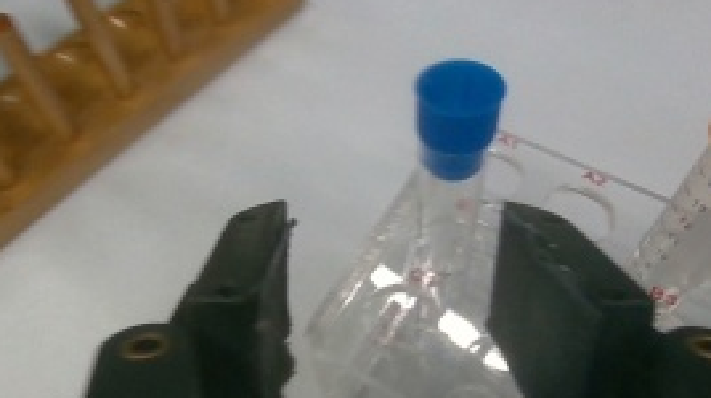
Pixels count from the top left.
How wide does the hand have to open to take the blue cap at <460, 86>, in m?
I'd estimate 0.014 metres.

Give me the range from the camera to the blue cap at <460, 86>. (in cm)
Roughly 10.5 centimetres.

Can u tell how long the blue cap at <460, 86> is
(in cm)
close to 2.3 centimetres

